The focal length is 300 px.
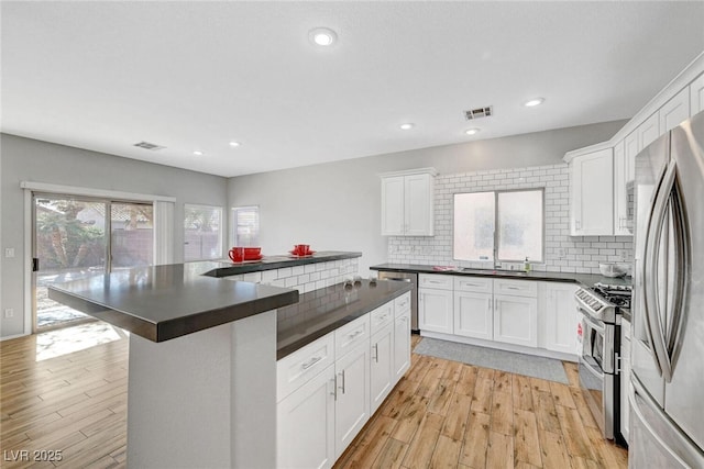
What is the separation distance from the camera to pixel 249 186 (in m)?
6.57

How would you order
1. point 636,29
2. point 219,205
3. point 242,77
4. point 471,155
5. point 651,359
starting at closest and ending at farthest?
point 651,359, point 636,29, point 242,77, point 471,155, point 219,205

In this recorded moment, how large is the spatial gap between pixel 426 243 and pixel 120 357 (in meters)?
4.14

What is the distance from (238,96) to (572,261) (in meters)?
4.25

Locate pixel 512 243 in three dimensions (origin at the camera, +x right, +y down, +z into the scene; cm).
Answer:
(218, 12, 408)

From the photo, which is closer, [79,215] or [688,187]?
[688,187]

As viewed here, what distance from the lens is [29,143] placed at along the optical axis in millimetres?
4117

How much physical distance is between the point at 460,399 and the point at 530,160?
3080 mm

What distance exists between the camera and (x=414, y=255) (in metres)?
4.70

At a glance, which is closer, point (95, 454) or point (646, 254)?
point (646, 254)

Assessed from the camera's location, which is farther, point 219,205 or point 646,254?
point 219,205

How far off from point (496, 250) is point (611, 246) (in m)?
1.21

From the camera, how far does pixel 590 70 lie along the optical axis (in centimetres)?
241

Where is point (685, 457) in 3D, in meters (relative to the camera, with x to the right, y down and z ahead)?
(1.16, 0.78, 1.04)

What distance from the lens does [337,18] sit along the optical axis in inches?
72.4

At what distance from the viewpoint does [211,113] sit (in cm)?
327

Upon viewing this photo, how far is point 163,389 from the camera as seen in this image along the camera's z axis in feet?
4.16

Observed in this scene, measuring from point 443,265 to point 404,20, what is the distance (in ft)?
10.9

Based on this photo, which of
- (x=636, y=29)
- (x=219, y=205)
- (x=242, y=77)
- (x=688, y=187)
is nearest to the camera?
(x=688, y=187)

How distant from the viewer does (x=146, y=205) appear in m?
5.52

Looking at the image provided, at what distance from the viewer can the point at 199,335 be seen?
1.10 meters

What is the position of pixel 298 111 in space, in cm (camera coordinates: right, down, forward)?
(-57, -133, 323)

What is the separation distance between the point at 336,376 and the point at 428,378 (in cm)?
163
